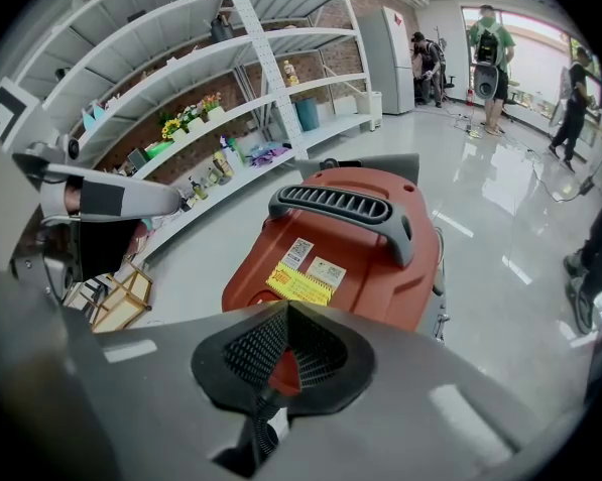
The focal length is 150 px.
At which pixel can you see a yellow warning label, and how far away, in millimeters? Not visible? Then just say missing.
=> [299, 283], 126 millimeters
